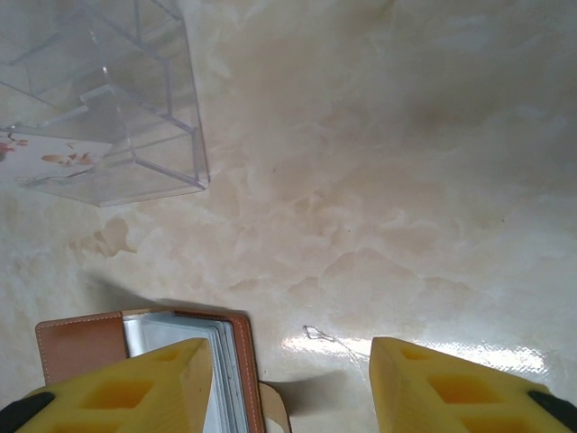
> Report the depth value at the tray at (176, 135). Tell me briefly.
Around 0.209 m.
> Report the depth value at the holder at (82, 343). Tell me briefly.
Around 0.237 m.
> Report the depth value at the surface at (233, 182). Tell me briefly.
Around 0.195 m.
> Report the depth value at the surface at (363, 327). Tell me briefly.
Around 0.173 m.
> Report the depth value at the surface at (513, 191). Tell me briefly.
Around 0.135 m.
